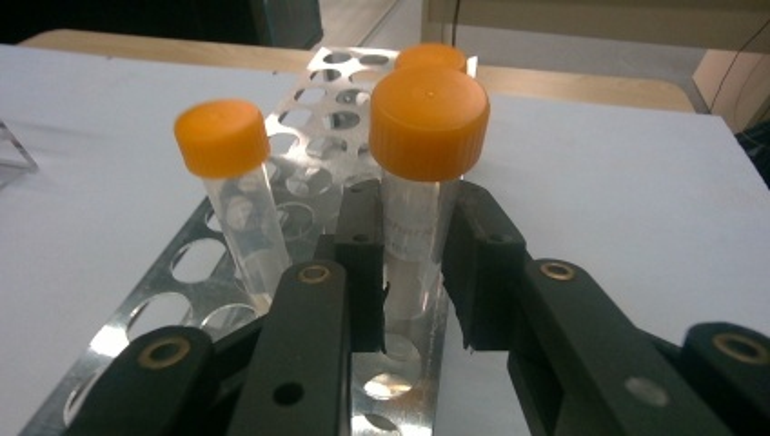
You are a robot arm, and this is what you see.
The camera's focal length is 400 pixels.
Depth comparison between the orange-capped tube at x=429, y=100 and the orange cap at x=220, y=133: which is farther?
The orange cap.

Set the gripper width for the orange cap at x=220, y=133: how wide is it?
Approximately 2.0 cm.

